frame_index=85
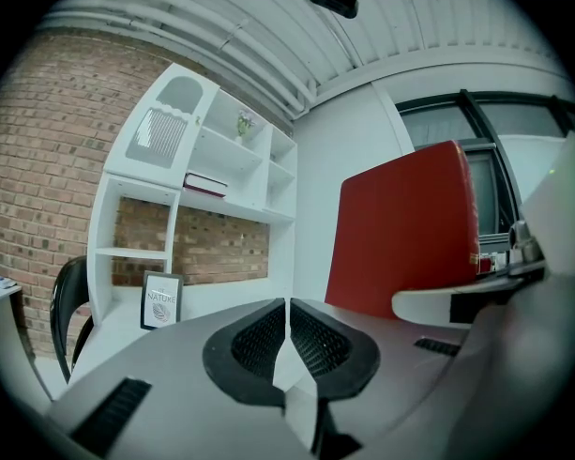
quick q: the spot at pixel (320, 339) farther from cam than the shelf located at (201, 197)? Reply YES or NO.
NO
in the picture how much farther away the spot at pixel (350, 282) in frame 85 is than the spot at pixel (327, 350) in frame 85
95 mm
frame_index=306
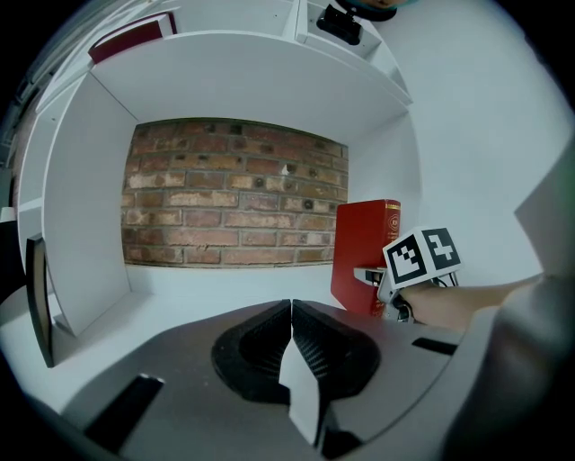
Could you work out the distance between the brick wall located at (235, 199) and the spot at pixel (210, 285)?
261 mm
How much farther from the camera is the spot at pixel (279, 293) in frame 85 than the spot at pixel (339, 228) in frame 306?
630 mm
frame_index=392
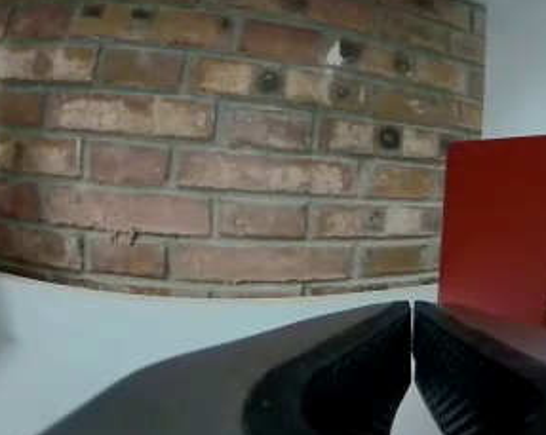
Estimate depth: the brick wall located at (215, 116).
368 mm
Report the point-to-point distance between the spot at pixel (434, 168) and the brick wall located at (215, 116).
316 mm
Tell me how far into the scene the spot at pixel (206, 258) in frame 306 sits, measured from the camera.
385 mm
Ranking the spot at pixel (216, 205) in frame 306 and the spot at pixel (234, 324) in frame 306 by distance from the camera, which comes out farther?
The spot at pixel (216, 205) in frame 306
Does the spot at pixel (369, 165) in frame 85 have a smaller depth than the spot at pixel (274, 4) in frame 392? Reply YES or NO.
NO
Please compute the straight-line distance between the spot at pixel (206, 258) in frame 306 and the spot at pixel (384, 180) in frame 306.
558 mm
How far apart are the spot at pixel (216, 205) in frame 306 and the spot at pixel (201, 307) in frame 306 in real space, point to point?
295 mm
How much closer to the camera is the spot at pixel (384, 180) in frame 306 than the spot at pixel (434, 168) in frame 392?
84 mm
